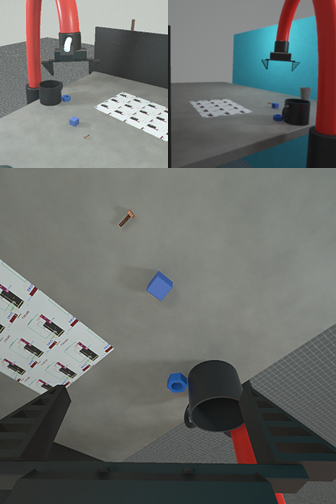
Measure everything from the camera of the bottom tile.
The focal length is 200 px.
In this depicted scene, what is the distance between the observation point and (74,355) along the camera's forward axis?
0.349 meters

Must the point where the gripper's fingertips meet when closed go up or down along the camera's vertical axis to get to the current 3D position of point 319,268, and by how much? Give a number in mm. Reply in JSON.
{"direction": "up", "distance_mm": 121}

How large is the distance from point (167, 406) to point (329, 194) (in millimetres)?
397

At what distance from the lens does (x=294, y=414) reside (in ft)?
5.843

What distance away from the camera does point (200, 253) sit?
247 millimetres

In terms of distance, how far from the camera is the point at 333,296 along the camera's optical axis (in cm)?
27.0

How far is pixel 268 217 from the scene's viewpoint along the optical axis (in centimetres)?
22.3

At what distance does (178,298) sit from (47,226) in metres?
0.181

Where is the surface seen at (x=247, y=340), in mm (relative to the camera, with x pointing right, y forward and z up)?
(126, 317, -8)

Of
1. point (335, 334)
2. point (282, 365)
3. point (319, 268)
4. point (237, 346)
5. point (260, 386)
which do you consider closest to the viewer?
point (319, 268)

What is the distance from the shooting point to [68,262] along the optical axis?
261 millimetres

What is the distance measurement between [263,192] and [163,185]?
0.105 m

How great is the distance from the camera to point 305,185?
20.6 centimetres

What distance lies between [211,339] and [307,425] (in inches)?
83.84

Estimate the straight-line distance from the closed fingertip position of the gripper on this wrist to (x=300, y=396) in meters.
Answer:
1.935

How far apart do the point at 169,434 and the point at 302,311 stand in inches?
80.61

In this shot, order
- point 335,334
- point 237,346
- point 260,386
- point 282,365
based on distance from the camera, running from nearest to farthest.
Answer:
point 237,346 < point 335,334 < point 282,365 < point 260,386

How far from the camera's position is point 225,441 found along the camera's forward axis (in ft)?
6.807

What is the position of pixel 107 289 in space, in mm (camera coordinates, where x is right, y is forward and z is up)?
(-83, 279, 64)

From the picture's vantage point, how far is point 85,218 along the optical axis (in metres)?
0.231

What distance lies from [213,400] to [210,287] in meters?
0.216

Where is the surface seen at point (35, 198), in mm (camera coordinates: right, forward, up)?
(-147, 223, 152)

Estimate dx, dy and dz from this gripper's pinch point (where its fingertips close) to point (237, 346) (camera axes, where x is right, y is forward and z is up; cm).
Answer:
(12.0, 19.7, 2.0)

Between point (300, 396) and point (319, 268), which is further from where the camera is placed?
point (300, 396)

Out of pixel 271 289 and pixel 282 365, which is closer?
pixel 271 289

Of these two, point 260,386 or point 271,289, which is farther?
point 260,386
